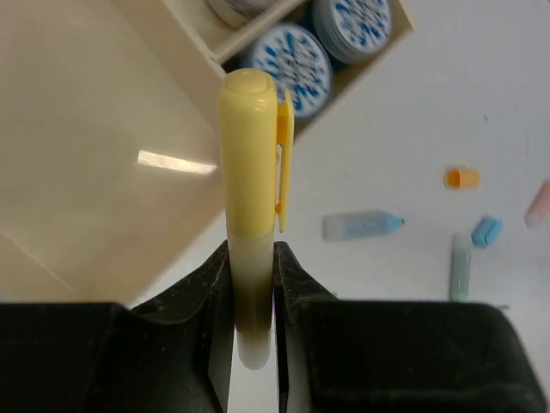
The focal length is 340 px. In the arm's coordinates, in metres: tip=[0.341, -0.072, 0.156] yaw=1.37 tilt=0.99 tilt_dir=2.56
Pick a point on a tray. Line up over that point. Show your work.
Tray: pixel (86, 155)
Where the gripper would land: (203, 236)
Gap right in the picture ~ -0.066 m
Gap up in the picture ~ 0.055 m
Picture right, in the arm's axes = (cos(yaw), sin(yaw)) = (cos(1.37), sin(1.37)) = (0.199, 0.980)
Picture up, in the arm's axes = (-sin(yaw), cos(yaw)) = (-0.980, 0.199)
Move = gap right * picture right + gap up * picture up = -0.066 * (0.199, 0.980) + 0.055 * (-0.980, 0.199) = (-0.067, -0.054) m
Goal = tip + move = (0.341, -0.072) + (-0.067, -0.054) = (0.274, -0.126) m
Length of the move = sqrt((-0.067)**2 + (-0.054)**2) = 0.086 m
Lined up already (within 0.02 m)? 0.086 >= 0.02, so no
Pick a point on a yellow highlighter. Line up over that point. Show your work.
Yellow highlighter: pixel (251, 155)
Where the gripper would land: (203, 236)
Gap right in the picture ~ -0.032 m, after correcting for the viewing angle (in raw pixels, the point is right of the landing spot)
Gap up in the picture ~ 0.029 m
Picture right, in the arm's axes = (cos(yaw), sin(yaw)) = (cos(1.37), sin(1.37)) = (0.199, 0.980)
Picture up, in the arm's axes = (-sin(yaw), cos(yaw)) = (-0.980, 0.199)
Move = gap right * picture right + gap up * picture up = -0.032 * (0.199, 0.980) + 0.029 * (-0.980, 0.199) = (-0.035, -0.026) m
Goal = tip + move = (0.341, -0.072) + (-0.035, -0.026) = (0.306, -0.098) m
Length of the move = sqrt((-0.035)**2 + (-0.026)**2) = 0.044 m
Lined up already (within 0.02 m)? 0.044 >= 0.02, so no
